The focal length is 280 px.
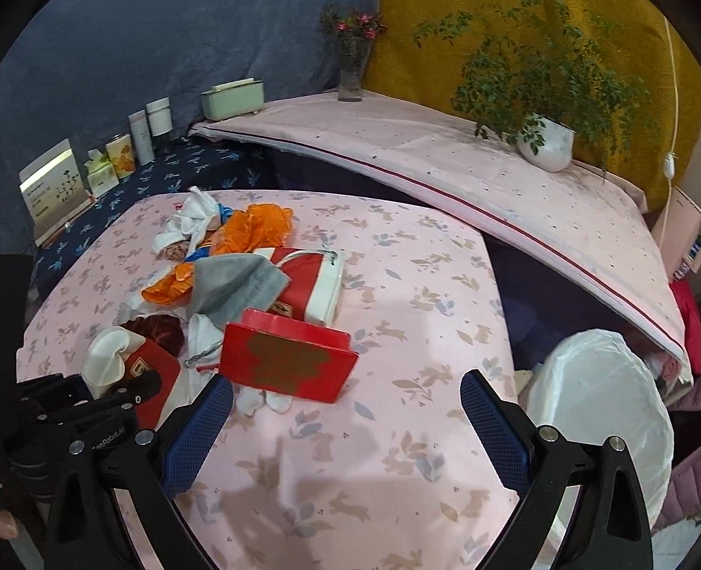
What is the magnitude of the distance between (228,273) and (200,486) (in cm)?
17.4

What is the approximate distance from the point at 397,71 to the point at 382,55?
0.096 metres

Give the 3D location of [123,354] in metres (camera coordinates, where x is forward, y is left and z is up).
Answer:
(0.142, 0.154, -0.045)

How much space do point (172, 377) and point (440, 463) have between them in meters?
0.216

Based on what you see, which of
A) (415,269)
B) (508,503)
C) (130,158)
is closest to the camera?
(508,503)

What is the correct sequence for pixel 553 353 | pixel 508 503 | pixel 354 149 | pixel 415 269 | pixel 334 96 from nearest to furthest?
1. pixel 508 503
2. pixel 553 353
3. pixel 415 269
4. pixel 354 149
5. pixel 334 96

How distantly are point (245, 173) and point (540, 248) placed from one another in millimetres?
728

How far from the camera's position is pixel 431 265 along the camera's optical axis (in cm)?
32.0

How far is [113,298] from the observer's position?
270mm

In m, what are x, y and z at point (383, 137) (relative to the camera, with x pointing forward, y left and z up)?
(0.564, -0.073, 0.327)

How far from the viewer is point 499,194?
1.286ft

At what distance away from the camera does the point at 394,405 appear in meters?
0.204

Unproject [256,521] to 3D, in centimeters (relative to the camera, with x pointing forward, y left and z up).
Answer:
(13.4, 6.4, -16.0)

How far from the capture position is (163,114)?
642mm

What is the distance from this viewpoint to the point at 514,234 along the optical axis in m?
0.349

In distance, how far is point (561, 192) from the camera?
0.468 metres

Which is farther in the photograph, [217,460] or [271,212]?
[271,212]

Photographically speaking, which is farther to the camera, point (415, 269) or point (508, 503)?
point (415, 269)

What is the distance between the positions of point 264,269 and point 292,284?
2.8 cm

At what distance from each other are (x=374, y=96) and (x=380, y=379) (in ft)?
3.945

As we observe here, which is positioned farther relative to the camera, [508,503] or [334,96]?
[334,96]

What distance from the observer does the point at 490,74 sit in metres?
0.454

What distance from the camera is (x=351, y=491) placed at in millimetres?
156
